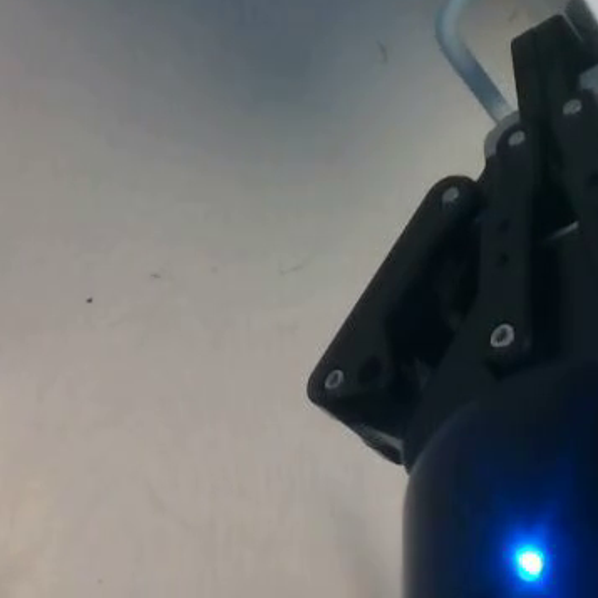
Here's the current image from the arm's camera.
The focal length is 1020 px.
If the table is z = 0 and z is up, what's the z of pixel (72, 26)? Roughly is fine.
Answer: Relative to the table, the height of pixel (72, 26) is 0 cm.
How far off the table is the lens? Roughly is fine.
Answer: The camera is 49 cm above the table.
